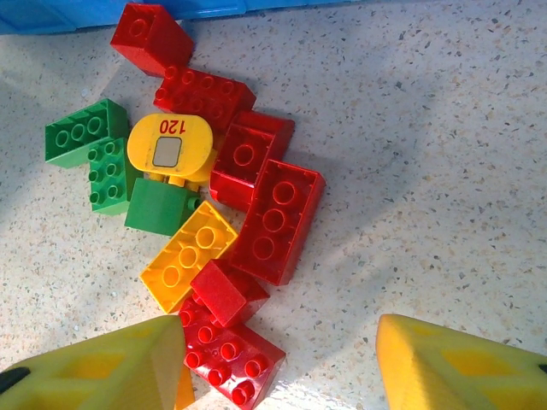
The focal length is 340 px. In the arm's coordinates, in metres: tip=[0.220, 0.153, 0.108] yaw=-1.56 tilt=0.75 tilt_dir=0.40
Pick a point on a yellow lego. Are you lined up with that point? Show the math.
Yellow lego: at (206, 237)
Spot straight below the gripper: (338, 309)
Error right in the picture ≈ -0.073 m
Error up in the picture ≈ 0.042 m
Picture right, in the arm's axes = (cos(yaw), sin(yaw)) = (cos(-1.56), sin(-1.56)) = (0.011, -1.000)
Picture up, in the arm's axes = (-sin(yaw), cos(yaw)) = (1.000, 0.011)
Move = error right × picture right + error up × picture up = -0.073 × (0.011, -1.000) + 0.042 × (1.000, 0.011) = (0.041, 0.073) m
Goal = tip + move = (0.220, 0.153) + (0.041, 0.073) = (0.261, 0.226) m
Distance to move = √(0.041² + 0.073²) = 0.084 m
Lined up (within 0.02 m)? 0.084 ≥ 0.02, so no
